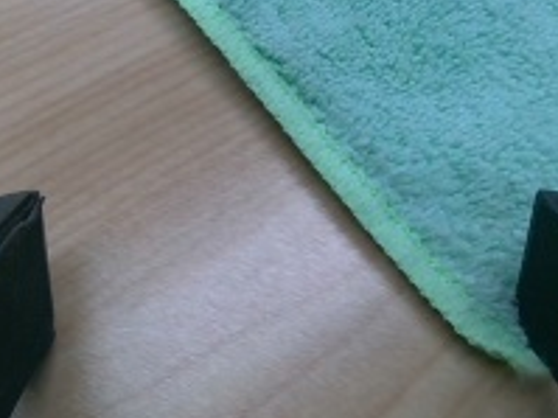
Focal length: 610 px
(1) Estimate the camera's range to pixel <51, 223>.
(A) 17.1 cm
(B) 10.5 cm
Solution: B
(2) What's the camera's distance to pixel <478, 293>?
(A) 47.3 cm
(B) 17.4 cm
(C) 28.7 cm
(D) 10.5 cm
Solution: D
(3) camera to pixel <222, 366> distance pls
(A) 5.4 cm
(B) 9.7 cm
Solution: B
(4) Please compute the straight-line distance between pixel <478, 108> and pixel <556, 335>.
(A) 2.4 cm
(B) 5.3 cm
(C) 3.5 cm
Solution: B
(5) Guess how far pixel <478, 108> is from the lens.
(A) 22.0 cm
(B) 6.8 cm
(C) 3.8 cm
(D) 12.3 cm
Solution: D
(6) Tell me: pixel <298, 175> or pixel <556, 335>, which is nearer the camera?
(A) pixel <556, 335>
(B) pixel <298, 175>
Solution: A
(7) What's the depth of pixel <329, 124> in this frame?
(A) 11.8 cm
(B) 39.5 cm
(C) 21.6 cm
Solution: A
